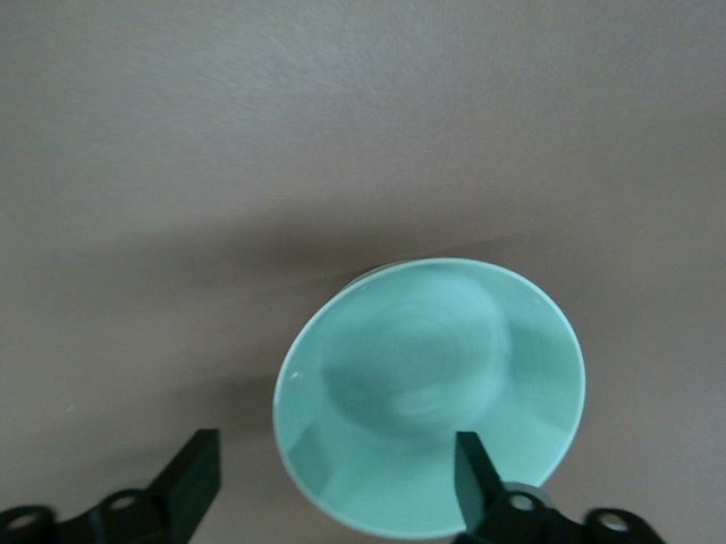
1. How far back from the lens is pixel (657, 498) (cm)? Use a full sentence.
The distance between the lens and pixel (657, 498) is 23.9 cm.
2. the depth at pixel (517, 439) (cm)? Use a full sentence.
The estimated depth of pixel (517, 439) from the camera is 18.5 cm.
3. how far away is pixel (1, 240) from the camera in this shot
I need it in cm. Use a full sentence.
Along the camera's viewing axis, pixel (1, 240) is 16.6 cm out.
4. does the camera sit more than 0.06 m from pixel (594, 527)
yes
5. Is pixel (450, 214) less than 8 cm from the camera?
no
